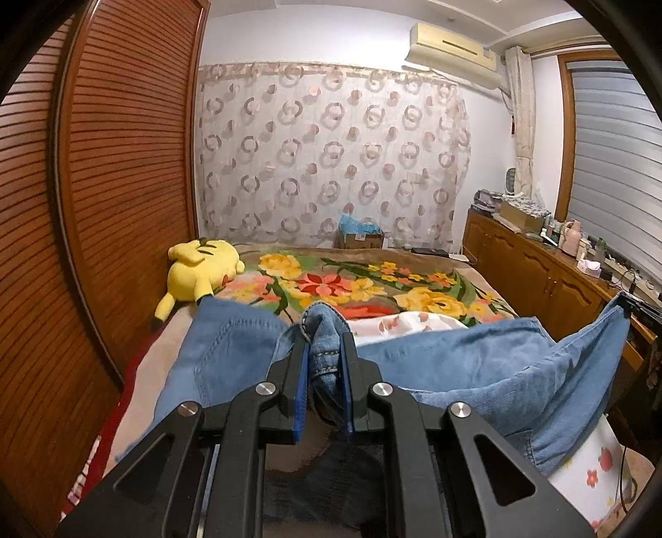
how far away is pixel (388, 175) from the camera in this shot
About 189.4 centimetres

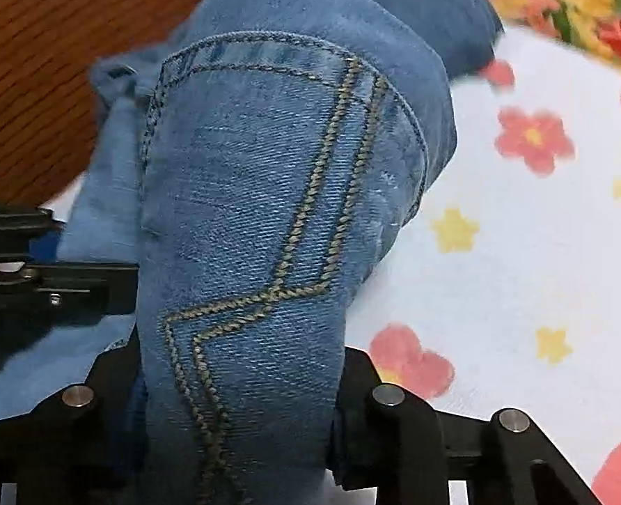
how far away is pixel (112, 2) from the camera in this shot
About 51.8 centimetres

